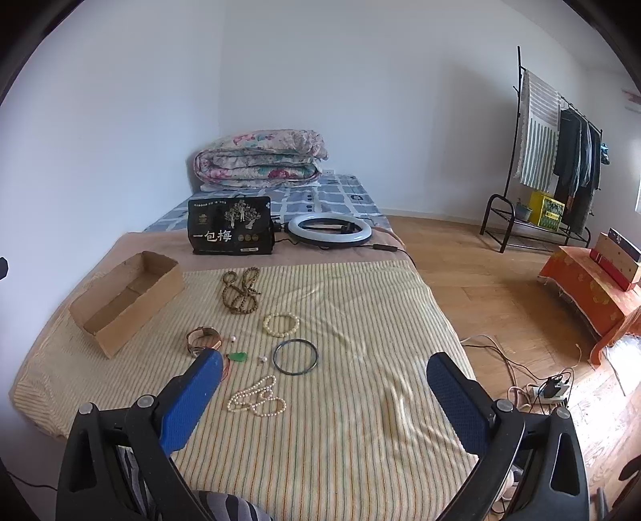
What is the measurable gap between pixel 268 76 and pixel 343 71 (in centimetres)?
52.0

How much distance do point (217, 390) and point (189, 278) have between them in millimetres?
315

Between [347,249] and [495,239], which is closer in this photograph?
[347,249]

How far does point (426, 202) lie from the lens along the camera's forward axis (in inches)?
71.98

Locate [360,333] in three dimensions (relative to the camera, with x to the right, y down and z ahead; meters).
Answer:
(0.065, 0.093, 0.412)

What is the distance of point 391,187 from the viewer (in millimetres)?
1762

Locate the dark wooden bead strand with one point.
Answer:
[240,291]

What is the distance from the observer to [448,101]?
134.4 cm

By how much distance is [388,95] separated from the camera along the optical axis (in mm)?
1361

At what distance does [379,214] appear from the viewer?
959 millimetres

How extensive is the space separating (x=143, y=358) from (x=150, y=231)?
0.608 metres

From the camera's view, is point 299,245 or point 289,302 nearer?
point 289,302

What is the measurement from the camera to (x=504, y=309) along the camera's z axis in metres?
0.954

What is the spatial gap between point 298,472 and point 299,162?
1298mm

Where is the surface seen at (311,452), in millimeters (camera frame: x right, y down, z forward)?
(-13, 207, 242)

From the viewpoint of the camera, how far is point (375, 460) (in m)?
0.232

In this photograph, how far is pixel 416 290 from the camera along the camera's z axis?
0.509 meters
